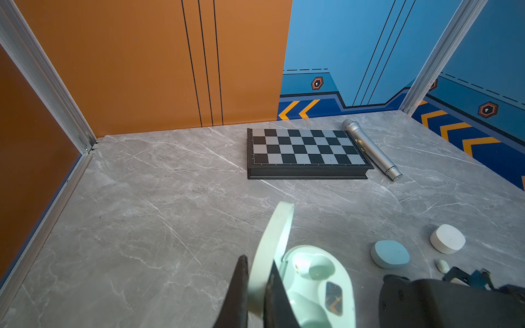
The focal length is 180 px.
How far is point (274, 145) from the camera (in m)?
0.51
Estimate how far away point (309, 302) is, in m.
0.09
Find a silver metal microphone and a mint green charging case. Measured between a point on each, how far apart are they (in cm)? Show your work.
Silver metal microphone: pixel (385, 164), depth ≈ 49.3 cm
Mint green charging case: pixel (314, 276), depth ≈ 10.6 cm
Difference in the image plane ≈ 31.9 cm
Depth difference = 49.3 − 10.6 = 38.7 cm
Total distance = √(difference in the image plane² + depth difference²) = √(31.9² + 38.7²) = 50.2 cm
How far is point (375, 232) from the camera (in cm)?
38.2
